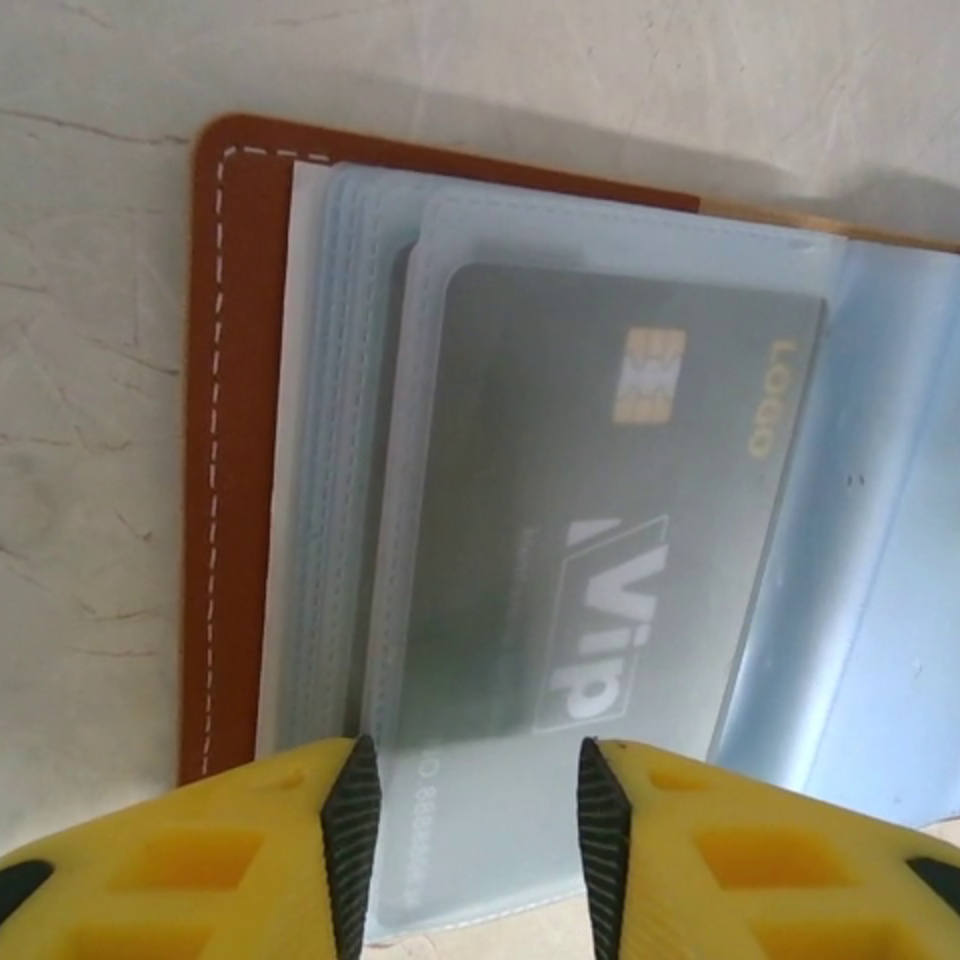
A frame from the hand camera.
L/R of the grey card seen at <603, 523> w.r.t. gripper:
right
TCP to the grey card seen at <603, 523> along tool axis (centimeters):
1.8
